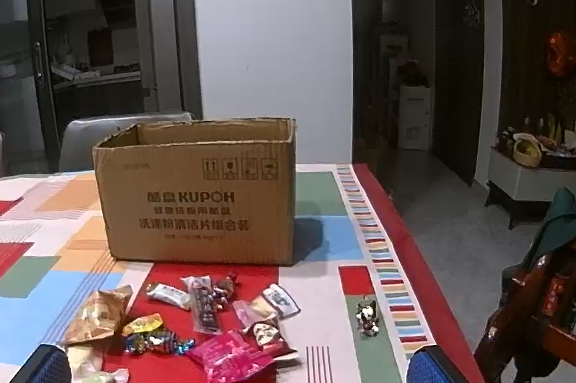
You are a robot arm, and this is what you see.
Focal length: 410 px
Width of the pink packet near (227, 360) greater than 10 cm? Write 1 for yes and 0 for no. 0
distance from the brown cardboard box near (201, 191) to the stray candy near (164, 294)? 12 cm or so.
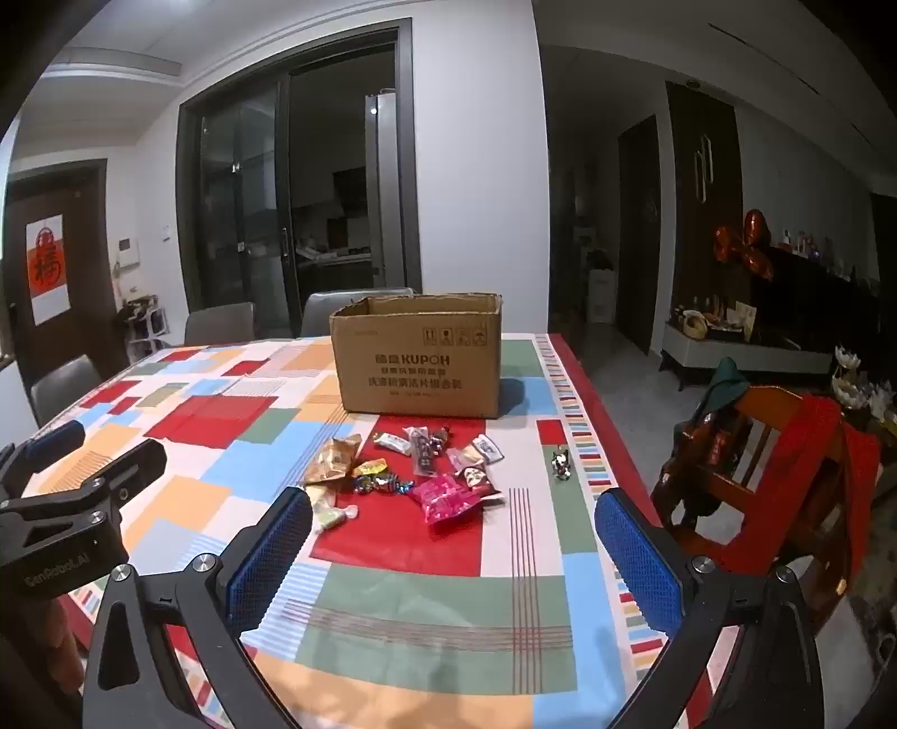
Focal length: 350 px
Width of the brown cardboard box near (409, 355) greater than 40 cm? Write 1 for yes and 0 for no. 0
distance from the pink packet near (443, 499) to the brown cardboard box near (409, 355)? 21 cm or so.
